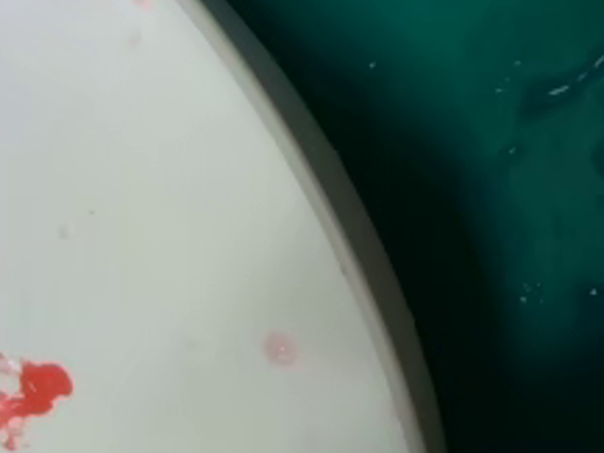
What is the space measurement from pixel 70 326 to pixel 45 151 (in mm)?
23

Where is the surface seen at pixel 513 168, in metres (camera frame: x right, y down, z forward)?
(0.024, -0.006, 0.099)

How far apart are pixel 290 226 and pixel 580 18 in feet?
0.131

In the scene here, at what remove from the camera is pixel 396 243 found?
0.352 feet

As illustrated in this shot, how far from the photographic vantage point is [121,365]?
12.3cm

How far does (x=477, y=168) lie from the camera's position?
101 millimetres

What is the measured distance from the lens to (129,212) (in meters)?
0.118

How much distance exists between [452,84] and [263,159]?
23 millimetres

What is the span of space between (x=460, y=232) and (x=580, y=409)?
0.98 inches

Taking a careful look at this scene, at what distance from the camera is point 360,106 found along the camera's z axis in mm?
107

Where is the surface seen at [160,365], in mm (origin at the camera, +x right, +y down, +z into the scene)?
(-18, 18, 120)

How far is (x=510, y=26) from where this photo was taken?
0.096 metres

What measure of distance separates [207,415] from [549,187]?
0.174 feet

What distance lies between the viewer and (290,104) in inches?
4.17

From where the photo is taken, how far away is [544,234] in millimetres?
98

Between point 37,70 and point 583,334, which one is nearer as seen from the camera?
point 583,334

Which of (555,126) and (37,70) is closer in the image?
(555,126)

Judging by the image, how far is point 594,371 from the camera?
3.87 inches

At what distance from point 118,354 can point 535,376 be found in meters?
0.055

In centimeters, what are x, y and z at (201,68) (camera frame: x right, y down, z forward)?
(-1.1, -1.8, 10.8)
